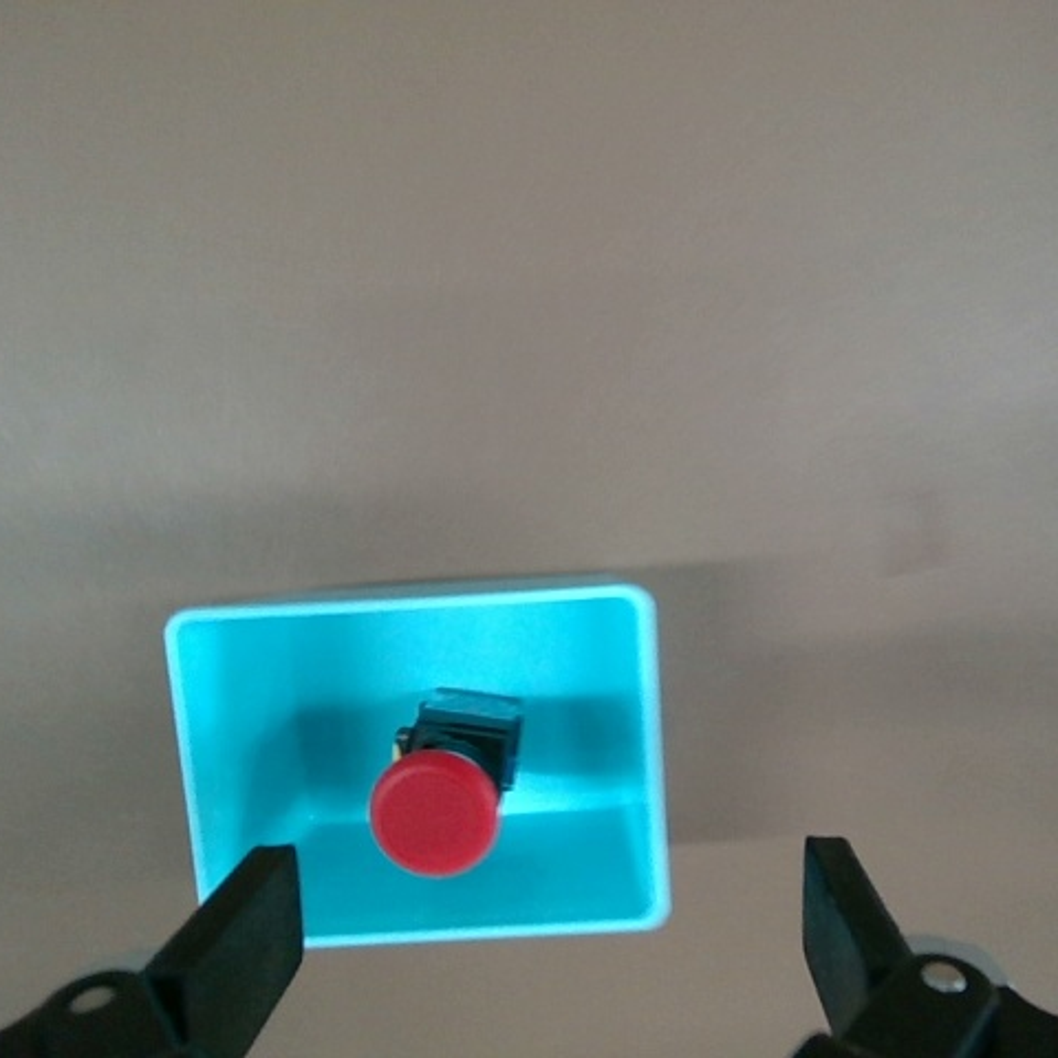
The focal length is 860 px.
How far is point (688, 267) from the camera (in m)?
0.306
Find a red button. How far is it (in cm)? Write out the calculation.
Location: (435, 821)
Opposite edges: (371, 813), (497, 813)
Size in pixels = 497 - 371 = 126 px
Actual size ≈ 3.6 cm
Depth = focal length · actual size / size in pixels = 860 · 3.6 / 126 = 24.6 cm
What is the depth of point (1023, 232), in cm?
30.4
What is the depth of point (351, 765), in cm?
32.7
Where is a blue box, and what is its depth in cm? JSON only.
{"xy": [292, 688], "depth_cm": 32.1}
